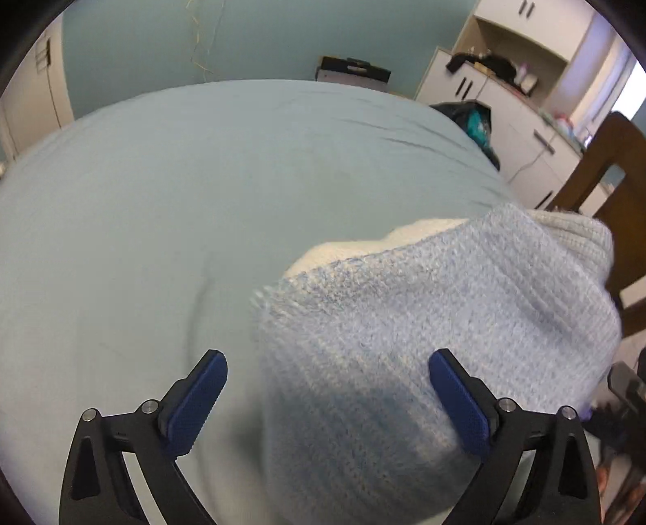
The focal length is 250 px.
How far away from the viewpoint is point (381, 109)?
497 mm

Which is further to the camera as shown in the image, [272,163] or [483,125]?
[483,125]

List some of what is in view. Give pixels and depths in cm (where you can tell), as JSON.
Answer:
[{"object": "folded cream knit garment", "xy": [569, 229]}, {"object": "wooden chair", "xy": [624, 212]}, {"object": "dark bag", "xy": [471, 118], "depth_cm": 91.8}, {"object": "pale green bed", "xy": [182, 191], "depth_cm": 25.1}, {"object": "fuzzy blue striped knit garment", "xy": [425, 344]}]

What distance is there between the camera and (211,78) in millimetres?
902

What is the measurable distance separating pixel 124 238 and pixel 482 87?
1586 mm

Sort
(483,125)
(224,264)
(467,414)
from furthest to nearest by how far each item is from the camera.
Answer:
1. (483,125)
2. (224,264)
3. (467,414)

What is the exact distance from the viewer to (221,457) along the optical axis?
0.133 meters

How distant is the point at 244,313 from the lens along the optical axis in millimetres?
200

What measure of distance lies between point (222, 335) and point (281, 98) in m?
0.468

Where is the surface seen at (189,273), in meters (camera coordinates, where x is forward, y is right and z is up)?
(0.204, -0.122, -0.008)

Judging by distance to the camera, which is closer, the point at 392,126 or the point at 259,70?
the point at 392,126

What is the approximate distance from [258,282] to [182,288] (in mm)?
70

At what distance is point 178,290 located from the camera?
0.193 m

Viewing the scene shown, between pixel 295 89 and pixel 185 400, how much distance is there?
23.80 inches

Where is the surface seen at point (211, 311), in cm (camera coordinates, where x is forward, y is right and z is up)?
(19.3, -9.5, -4.1)

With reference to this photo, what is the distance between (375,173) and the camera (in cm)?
35.1

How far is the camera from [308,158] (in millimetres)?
330

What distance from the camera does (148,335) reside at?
0.544 feet
